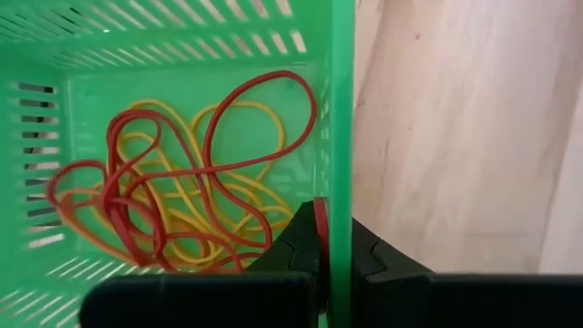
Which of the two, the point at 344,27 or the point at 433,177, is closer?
the point at 344,27

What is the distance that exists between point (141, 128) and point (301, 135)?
0.104m

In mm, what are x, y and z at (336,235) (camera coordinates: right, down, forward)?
(10, 16, 67)

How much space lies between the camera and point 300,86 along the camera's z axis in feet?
0.563

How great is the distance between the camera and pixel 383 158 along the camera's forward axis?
0.226 meters

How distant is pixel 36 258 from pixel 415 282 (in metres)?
0.230

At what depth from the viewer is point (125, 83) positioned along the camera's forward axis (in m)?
0.188

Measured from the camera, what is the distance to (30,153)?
7.11 inches

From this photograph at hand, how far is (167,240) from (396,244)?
155mm

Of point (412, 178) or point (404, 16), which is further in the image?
point (404, 16)

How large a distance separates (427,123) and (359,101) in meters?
0.055

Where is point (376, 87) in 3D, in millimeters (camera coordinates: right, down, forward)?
(67, -64, 237)

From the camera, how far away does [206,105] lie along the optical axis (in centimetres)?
18.2

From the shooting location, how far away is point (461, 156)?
208 mm

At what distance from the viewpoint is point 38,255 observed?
0.182 metres

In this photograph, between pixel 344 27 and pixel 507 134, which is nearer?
pixel 344 27

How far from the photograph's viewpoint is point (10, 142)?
172mm

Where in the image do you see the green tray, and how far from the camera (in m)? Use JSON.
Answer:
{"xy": [340, 197], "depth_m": 0.065}
